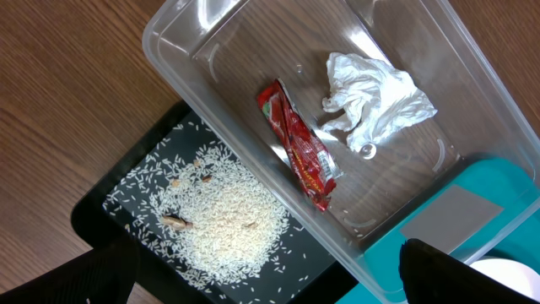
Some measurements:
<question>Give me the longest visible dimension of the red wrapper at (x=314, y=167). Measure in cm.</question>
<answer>13.1 cm</answer>
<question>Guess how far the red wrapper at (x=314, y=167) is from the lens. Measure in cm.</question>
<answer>29.0 cm</answer>
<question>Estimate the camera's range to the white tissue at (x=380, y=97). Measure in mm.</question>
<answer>246 mm</answer>
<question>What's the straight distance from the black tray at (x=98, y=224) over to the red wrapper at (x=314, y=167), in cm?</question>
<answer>24.2 cm</answer>
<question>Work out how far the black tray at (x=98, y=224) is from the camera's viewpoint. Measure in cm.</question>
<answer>29.6 cm</answer>
